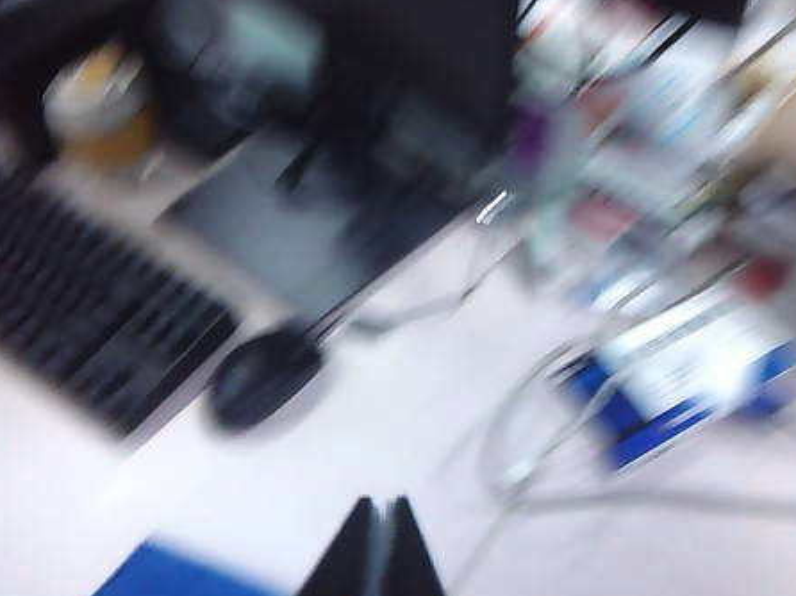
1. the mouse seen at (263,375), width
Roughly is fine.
Approx. 0.06 m.
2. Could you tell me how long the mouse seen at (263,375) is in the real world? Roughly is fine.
Approx. 0.11 m.
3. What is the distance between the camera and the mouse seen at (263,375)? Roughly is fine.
Approx. 0.66 m.
